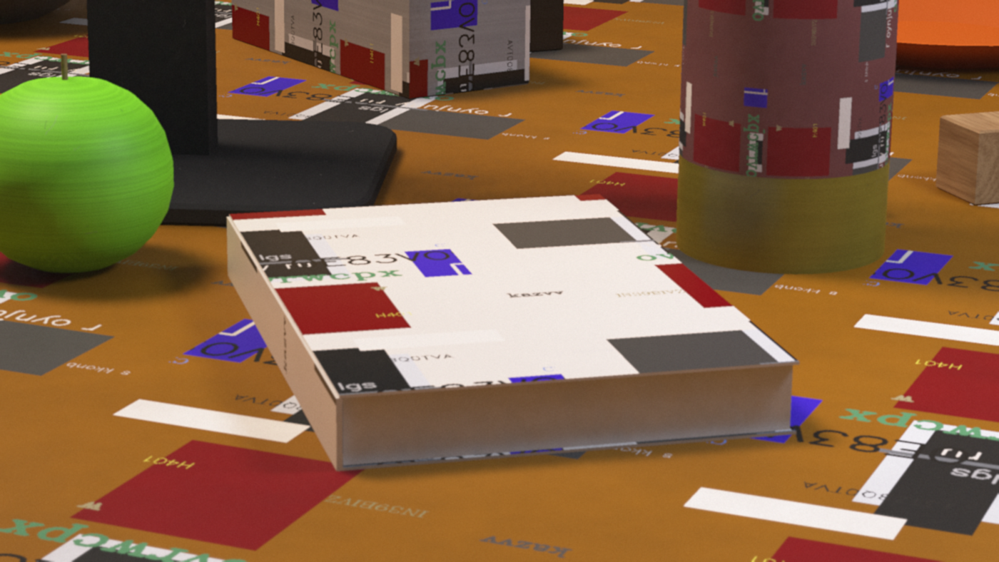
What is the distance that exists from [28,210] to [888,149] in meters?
0.35

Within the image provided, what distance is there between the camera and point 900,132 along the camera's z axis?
126.4cm

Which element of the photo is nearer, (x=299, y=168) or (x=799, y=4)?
(x=799, y=4)

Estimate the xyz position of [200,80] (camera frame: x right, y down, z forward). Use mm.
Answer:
(-138, -92, 1146)

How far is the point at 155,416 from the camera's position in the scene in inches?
32.98

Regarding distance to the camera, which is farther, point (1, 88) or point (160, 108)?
point (1, 88)

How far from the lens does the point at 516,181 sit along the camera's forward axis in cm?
115.6

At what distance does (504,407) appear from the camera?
801mm

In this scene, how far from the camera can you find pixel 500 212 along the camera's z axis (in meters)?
1.00

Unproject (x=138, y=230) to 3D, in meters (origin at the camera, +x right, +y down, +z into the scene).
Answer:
(-0.143, -0.020, 0.984)

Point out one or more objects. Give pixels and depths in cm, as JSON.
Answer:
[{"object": "book", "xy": [499, 332], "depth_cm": 84.8}]

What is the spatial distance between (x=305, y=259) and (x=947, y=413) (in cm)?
24.6

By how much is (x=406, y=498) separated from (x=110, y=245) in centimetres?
25.7

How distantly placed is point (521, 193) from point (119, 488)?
1.301 ft

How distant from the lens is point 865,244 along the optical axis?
1.02 metres

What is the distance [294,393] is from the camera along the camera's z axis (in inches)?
33.88

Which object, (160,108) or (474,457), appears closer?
(474,457)

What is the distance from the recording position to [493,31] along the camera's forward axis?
1344 mm
